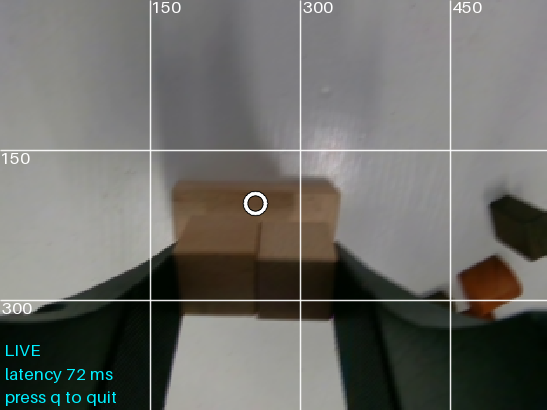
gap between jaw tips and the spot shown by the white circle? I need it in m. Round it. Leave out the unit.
0.03
